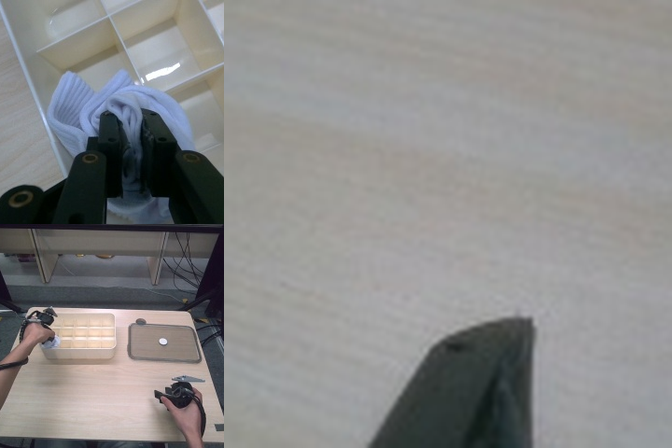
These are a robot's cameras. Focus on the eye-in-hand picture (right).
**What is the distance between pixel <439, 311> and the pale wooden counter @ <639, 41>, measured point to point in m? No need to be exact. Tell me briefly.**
Straight line: 0.06 metres.

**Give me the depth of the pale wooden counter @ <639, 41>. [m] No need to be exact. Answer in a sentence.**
It's roughly 0.17 metres from the lens.

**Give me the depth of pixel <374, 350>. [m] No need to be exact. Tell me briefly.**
Roughly 0.16 metres from the viewpoint.

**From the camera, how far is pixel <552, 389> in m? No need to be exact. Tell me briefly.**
0.14 metres from the camera.

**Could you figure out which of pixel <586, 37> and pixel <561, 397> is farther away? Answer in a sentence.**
The farther one is pixel <586, 37>.

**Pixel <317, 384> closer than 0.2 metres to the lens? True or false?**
true

